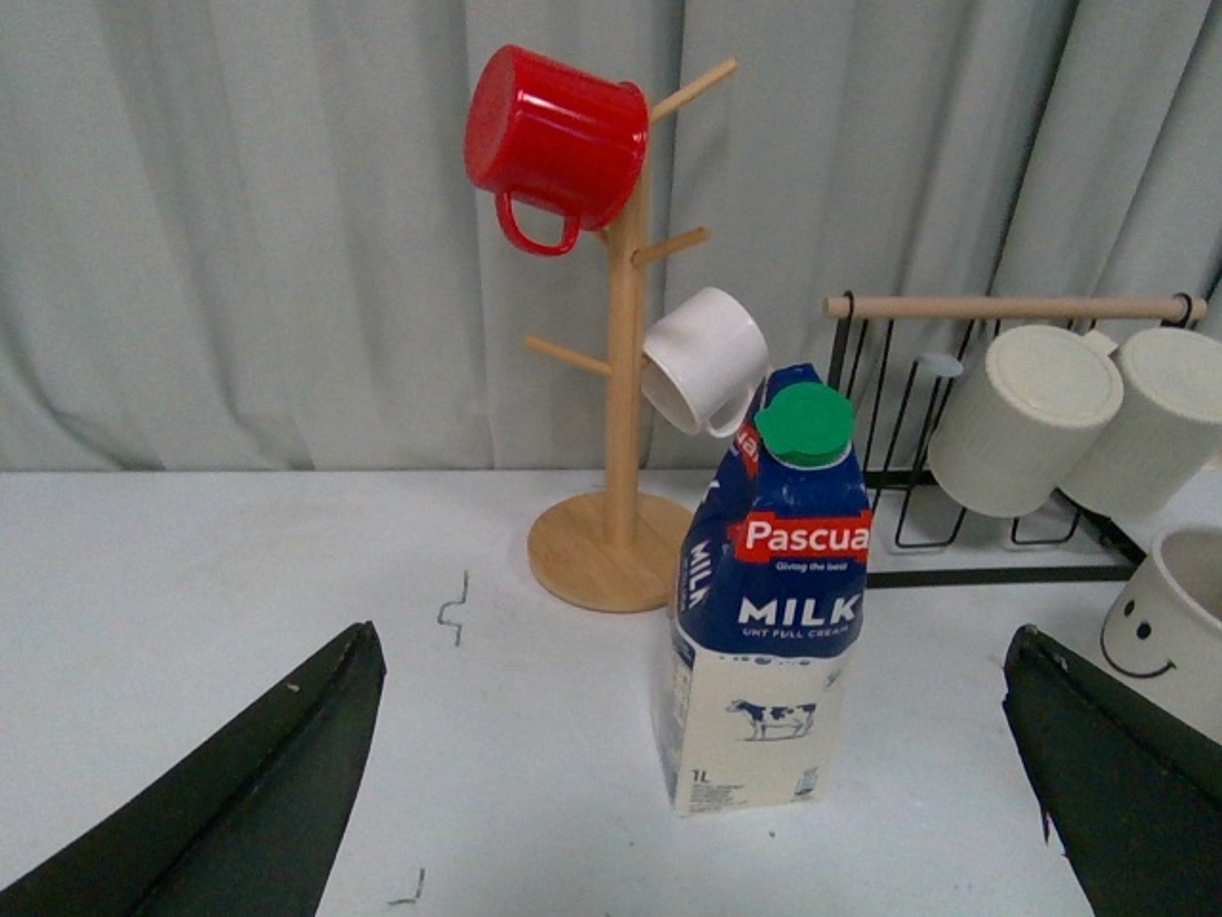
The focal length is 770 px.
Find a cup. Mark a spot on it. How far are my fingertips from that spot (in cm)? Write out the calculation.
Where the fingertips would meet: at (678, 631), depth ~ 10.2 cm
Cup: at (558, 134), depth ~ 34.4 cm
Ahead = object depth - fingertip depth = 34.4 - 10.2 = 24.2 cm
Right of the fingertips ~ -3.3 cm
Down from the fingertips ~ -17.3 cm
Total distance = sqrt(ahead**2 + right**2 + down**2) = sqrt(24.2**2 + (-3.3)**2 + (-17.3)**2) = 29.9 cm
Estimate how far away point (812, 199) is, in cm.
49.0
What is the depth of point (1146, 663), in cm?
35.9
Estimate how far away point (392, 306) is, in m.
0.522
